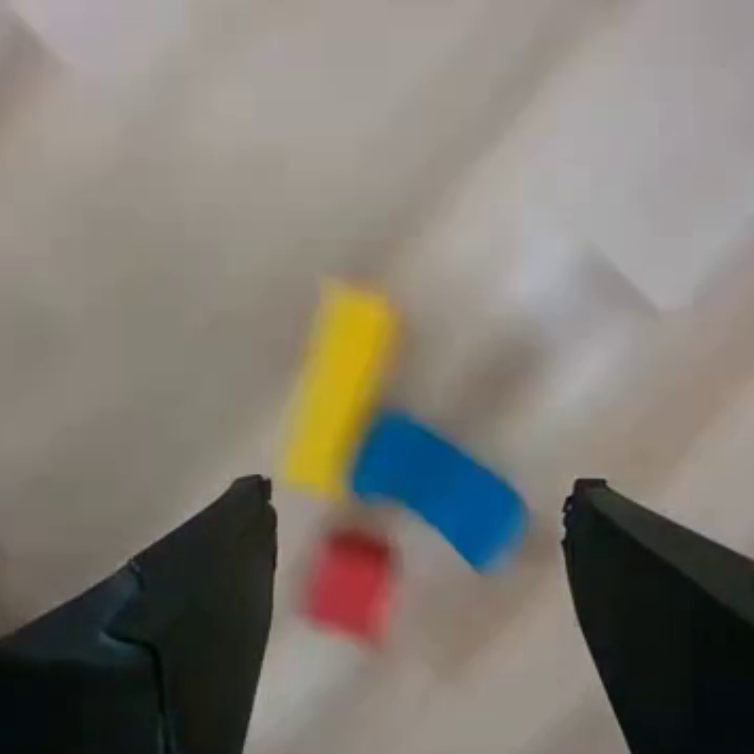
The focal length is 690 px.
(1) With respect to the image's vertical axis, is the blue block located at (411,469) displaced down or up from the yellow block located at (350,346)?
[1] down
[2] up
Solution: 1
(2) Could you work out how the blue block located at (411,469) must move to reach the red block located at (350,583), in terms of the camera's left/right, up/down and forward/back?
[1] 2.3 cm left, 4.1 cm down and 0.7 cm back
[2] 2.3 cm right, 4.1 cm down and 0.7 cm back
[3] 2.3 cm right, 4.1 cm up and 0.7 cm back
[4] 2.3 cm left, 4.1 cm up and 0.7 cm back
Solution: 1
(3) To open up space between the gripper and the yellow block located at (350,346), which way should the gripper move sideways?
[1] right
[2] left
Solution: 1
